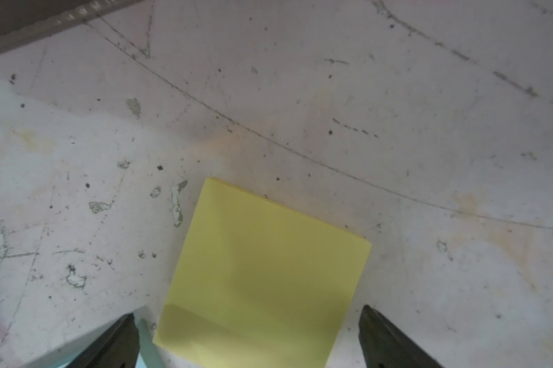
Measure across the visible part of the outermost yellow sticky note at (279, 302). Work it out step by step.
True span ≈ 7.6 cm
Edge pixels: (178, 262), (339, 326)
Span in pixels = √((339 - 178)² + (326 - 262)²) = 173 px
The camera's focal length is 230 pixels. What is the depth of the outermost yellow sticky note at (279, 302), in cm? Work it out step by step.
Depth = focal length × true span / span in pixels = 230 × 7.6 / 173 = 10.1 cm
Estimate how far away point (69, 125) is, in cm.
11.8
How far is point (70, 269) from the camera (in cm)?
12.1
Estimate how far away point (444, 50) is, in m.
0.103
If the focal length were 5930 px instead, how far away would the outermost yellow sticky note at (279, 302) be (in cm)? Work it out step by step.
Depth = focal length × true span / span in pixels = 5930 × 7.6 / 173 = 260.5 cm
